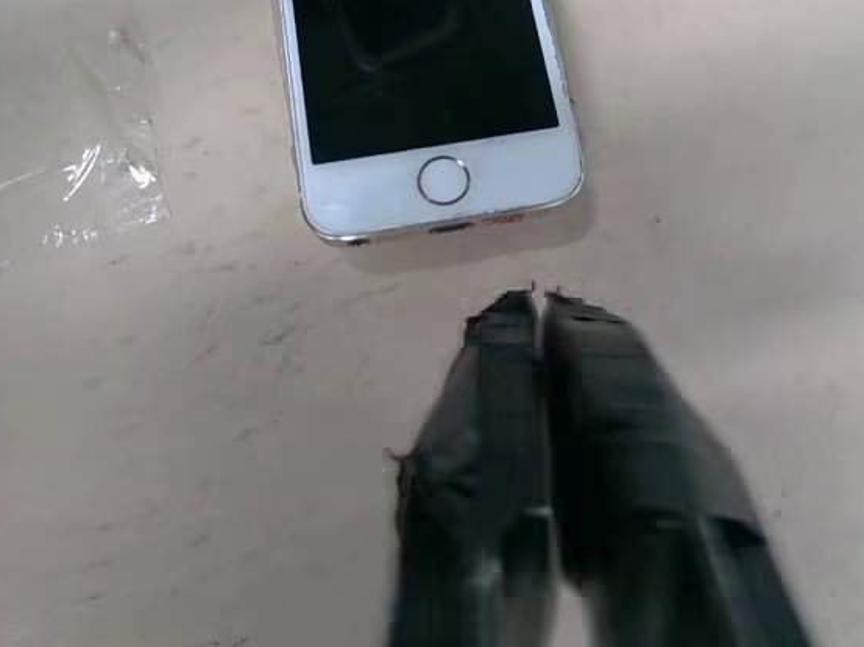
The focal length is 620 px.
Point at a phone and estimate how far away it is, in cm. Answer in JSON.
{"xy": [435, 120], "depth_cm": 12.2}
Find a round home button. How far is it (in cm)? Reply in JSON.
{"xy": [445, 180], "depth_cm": 12.1}
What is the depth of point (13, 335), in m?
0.127
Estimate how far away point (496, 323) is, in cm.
8.4
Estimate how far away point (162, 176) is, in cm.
13.3
